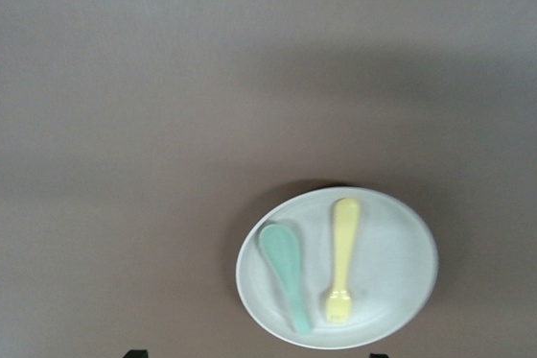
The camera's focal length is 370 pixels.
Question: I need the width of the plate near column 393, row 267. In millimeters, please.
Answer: 204

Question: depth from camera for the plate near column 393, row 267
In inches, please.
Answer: 15.5

